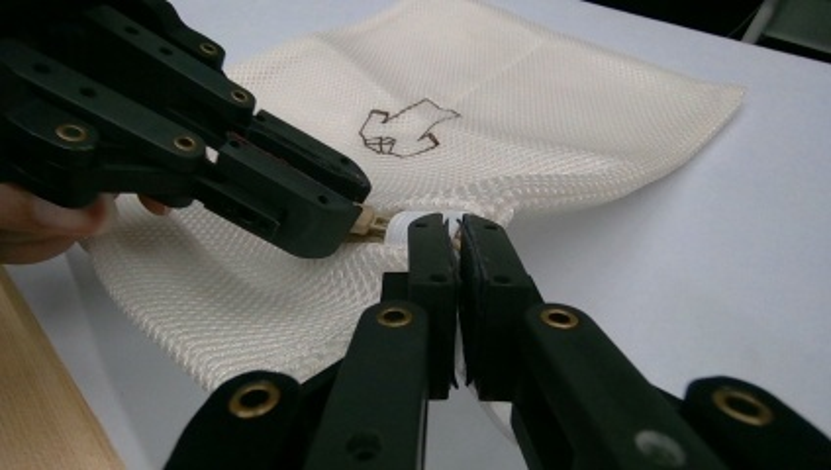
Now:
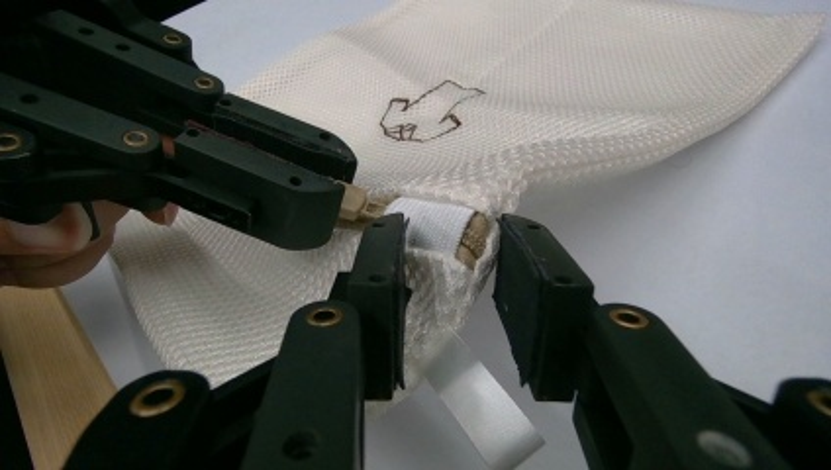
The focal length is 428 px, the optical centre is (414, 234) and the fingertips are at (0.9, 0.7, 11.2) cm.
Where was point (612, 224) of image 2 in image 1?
[567, 250]
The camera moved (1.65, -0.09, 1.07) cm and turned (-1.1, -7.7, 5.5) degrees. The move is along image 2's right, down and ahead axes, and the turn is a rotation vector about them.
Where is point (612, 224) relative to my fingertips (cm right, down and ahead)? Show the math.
Match in image 1: (567, 250)
Lens distortion: small
Without the rotation = (567, 250) rotated by (1.1, 7.7, -5.5) degrees = (636, 224)
Shift in x = 636 - 612 = 24 px
Pixels from centre = 636 - 414 = 222 px
Depth = (focal length * move right - pixels from centre * move ahead) / shift = (428 * 1.65 - 222 * 1.07) / 24 = (706.2 - 237.54) / 24 = 468.66 / 24 = 19.5 cm
Right of the camera = (x - centre x) * depth / focal length = (612 - 414) * 19.5 / 428 = 9.0 cm
Down from the camera = (y - centre y) * depth / focal length = (224 - 234) * 19.5 / 428 = -0.5 cm
Offset = (right, down, depth) - fingertips = (9.0, -0.5, 19.5) - (0.9, 0.7, 11.2) = (8.1, -1.2, 8.3) cm
Is that point where the fingertips would close? no
